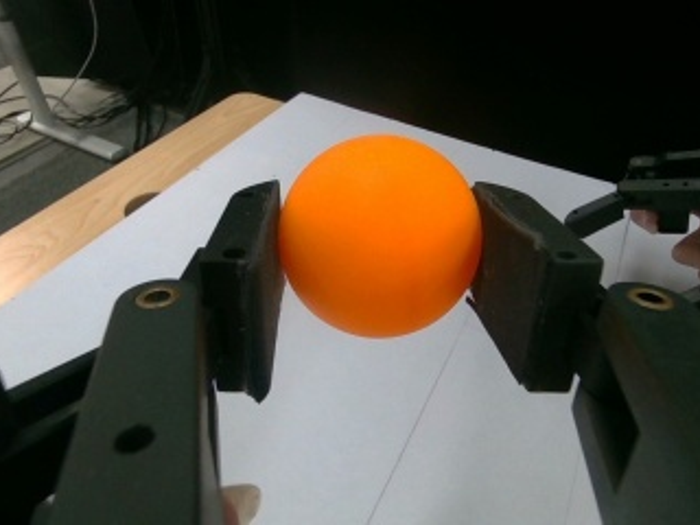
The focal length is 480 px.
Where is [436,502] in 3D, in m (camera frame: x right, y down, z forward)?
(0.047, 0.131, 0.258)

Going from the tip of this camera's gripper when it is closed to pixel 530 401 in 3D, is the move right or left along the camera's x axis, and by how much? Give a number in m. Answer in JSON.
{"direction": "right", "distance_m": 0.113}

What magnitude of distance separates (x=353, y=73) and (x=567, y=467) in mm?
1284

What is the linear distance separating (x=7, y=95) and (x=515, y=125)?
2107 millimetres

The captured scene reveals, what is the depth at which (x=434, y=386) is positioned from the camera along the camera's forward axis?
1.018 ft

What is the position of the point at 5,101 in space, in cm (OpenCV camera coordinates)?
(-145.9, -68.2, 197.9)

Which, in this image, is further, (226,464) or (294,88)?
(294,88)

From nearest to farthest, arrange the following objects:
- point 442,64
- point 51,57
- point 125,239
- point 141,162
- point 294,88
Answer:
1. point 125,239
2. point 141,162
3. point 442,64
4. point 294,88
5. point 51,57

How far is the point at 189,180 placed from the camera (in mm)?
458

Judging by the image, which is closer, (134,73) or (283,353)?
(283,353)

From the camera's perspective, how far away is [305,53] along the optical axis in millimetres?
1434

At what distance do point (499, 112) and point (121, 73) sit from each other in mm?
1417

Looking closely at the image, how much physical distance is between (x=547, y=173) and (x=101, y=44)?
177.8 centimetres

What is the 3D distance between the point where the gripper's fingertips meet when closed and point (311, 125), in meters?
0.467

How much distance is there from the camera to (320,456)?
273 millimetres

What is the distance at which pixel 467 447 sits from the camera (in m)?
0.282

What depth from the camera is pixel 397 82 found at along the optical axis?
50.67 inches

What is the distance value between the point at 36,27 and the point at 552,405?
2134 millimetres

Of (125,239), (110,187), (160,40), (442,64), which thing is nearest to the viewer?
(125,239)

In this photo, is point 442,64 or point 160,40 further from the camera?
point 160,40

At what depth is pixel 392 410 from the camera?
0.297 m

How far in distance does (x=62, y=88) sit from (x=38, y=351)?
7.214ft

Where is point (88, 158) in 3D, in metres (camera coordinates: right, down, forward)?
(-0.948, -0.377, 1.703)

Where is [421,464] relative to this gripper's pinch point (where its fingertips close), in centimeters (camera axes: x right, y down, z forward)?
(3.7, 12.1, 16.5)

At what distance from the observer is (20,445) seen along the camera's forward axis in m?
0.061

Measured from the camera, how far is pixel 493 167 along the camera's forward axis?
50.3 cm

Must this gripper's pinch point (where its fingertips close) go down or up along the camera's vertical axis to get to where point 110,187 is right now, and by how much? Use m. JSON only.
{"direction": "up", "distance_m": 0.073}
